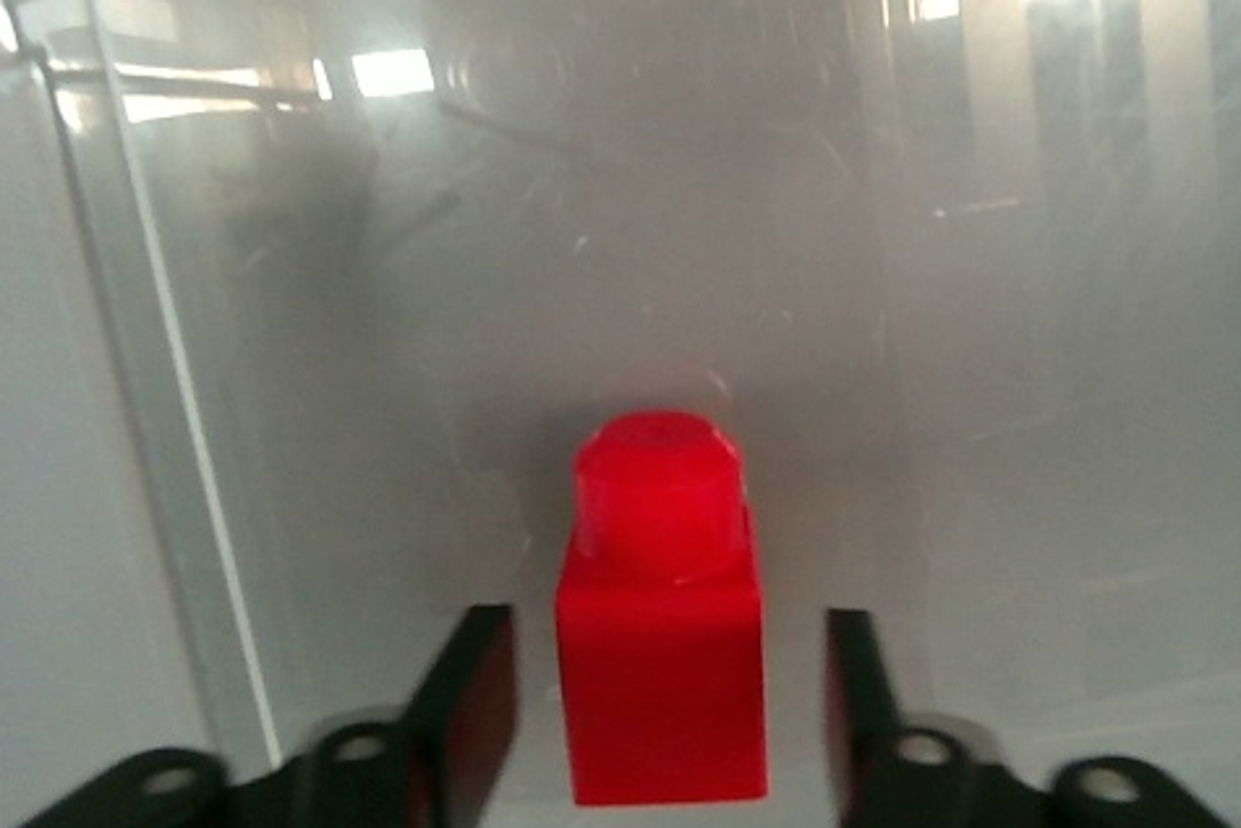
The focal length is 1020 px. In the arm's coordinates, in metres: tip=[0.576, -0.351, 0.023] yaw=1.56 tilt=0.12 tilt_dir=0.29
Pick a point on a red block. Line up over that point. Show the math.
Red block: at (662, 636)
Where the gripper would land: (665, 702)
Error right in the picture: about 0.000 m
Error up in the picture: about 0.018 m
Picture right, in the arm's axes = (cos(yaw), sin(yaw)) = (cos(1.56), sin(1.56)) = (0.011, 1.000)
Picture up, in the arm's axes = (-sin(yaw), cos(yaw)) = (-1.000, 0.011)
Move = error right * picture right + error up * picture up = 0.000 * (0.011, 1.000) + 0.018 * (-1.000, 0.011) = (-0.018, 0.000) m
New position = tip + move = (0.576, -0.351) + (-0.018, 0.000) = (0.558, -0.351) m
Distance to move = sqrt((-0.018)^2 + 0.000^2) = 0.018 m
Lined up already (within 0.02 m)? 0.018 < 0.02, so yes
